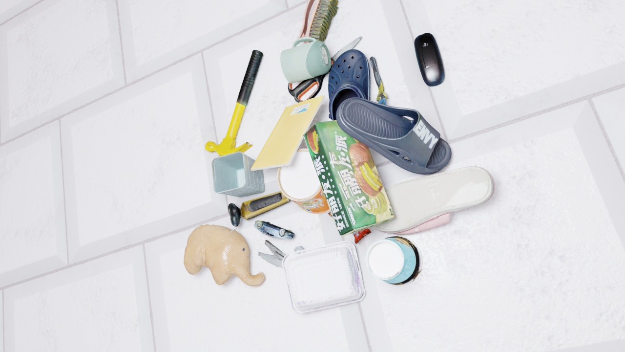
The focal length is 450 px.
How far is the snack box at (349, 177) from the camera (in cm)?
95.3
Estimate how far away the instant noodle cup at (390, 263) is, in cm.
92.9
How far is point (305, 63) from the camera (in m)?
1.063
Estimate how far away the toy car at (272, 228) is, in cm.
108.4
